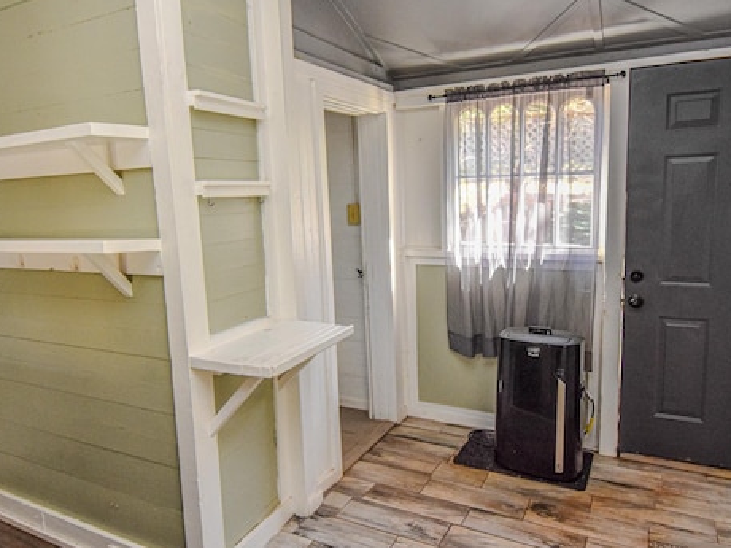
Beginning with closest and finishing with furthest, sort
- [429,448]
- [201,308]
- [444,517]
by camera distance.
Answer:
1. [201,308]
2. [444,517]
3. [429,448]

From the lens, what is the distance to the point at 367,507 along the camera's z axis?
7.92 ft

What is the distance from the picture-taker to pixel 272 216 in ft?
6.61

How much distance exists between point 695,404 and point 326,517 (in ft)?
6.05

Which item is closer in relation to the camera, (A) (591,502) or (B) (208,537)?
(B) (208,537)

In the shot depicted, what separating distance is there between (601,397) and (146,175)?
2.42 meters

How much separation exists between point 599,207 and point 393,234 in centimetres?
111

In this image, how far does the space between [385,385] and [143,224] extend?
1923mm

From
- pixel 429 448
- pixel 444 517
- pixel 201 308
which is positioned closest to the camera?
pixel 201 308

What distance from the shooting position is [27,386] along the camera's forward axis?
2.20m

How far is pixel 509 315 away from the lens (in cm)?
289

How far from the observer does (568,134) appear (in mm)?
2583

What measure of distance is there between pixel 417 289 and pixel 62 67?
210cm

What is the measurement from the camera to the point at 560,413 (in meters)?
2.52

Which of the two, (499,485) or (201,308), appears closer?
(201,308)

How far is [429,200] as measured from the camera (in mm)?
3102

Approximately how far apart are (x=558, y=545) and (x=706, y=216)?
1598mm

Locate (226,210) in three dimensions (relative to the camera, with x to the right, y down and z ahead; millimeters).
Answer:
(-483, -220, 1854)

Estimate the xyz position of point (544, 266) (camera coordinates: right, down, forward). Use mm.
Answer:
(934, -41, 2771)

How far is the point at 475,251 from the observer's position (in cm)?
291

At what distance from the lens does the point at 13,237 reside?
2053 mm

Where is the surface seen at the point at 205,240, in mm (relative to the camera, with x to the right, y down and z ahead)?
(-529, -110, 1771)
